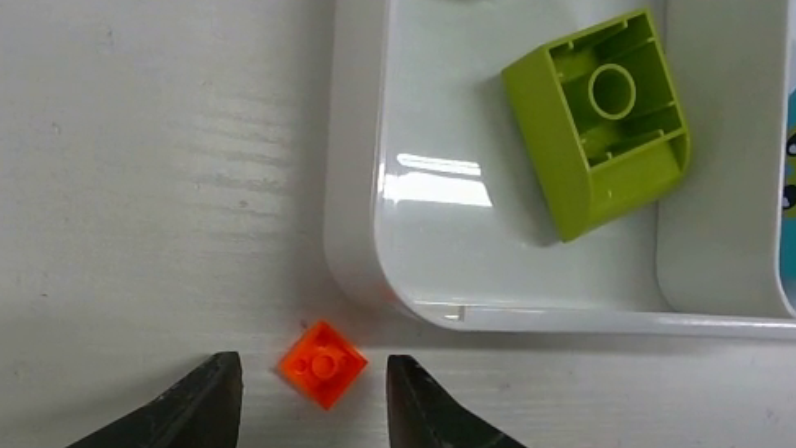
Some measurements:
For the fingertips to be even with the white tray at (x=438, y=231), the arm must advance 3.5 cm.
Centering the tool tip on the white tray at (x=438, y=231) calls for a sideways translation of 3.0 cm right.
